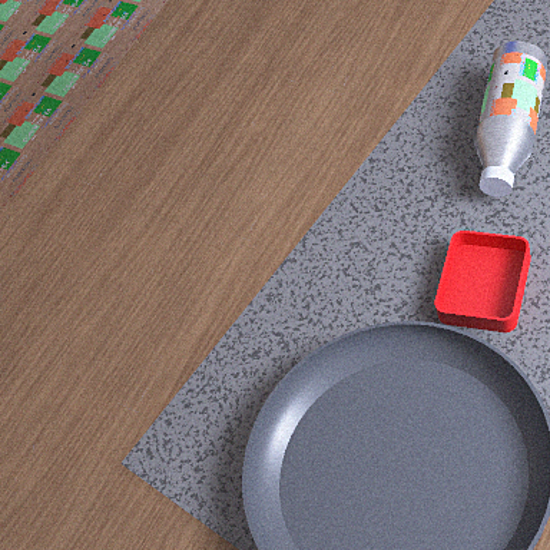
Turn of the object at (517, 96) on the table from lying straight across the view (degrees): 74 deg
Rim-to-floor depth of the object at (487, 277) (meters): 0.020 meters
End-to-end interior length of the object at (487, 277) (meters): 0.081 meters
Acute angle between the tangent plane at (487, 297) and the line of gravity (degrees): 90 deg
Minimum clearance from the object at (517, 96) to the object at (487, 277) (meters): 0.047 meters
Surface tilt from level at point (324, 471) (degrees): 0 deg
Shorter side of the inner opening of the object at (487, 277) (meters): 0.066 meters
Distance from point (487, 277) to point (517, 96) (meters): 0.176 meters
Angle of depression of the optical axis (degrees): 54 deg
